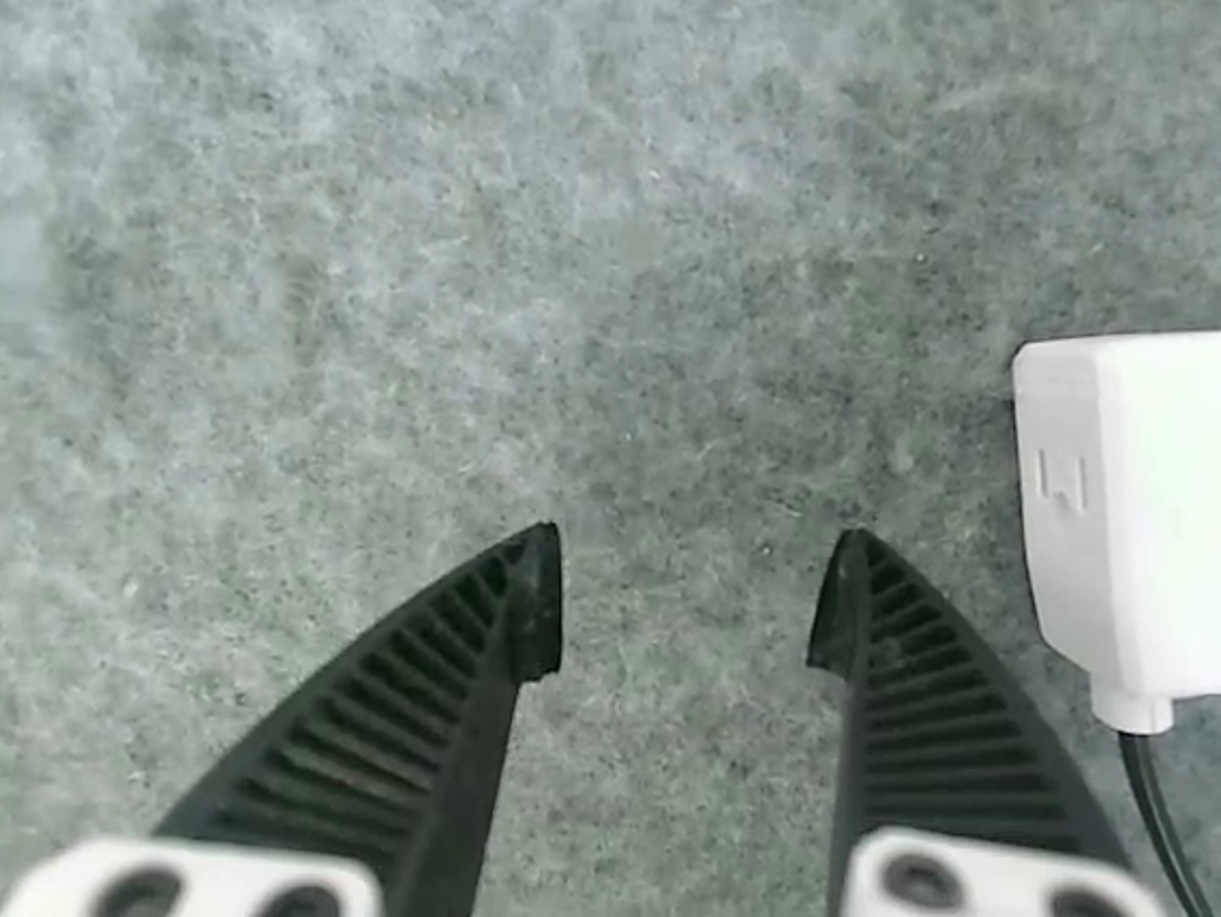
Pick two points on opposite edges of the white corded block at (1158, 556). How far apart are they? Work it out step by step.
True span ≈ 5.7 cm
Endpoints: (1158, 335), (1158, 733)
Apparent span = 733 - 335 = 398 px
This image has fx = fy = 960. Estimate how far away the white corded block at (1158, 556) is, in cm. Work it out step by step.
Distance from the camera = focal length · true span / apparent span = 960 · 5.7 / 398 = 13.7 cm
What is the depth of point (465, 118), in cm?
15.4
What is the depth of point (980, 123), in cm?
15.6
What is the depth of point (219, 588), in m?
0.155
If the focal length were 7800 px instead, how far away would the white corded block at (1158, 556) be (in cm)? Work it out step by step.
Distance from the camera = focal length · true span / apparent span = 7800 · 5.7 / 398 = 111.7 cm
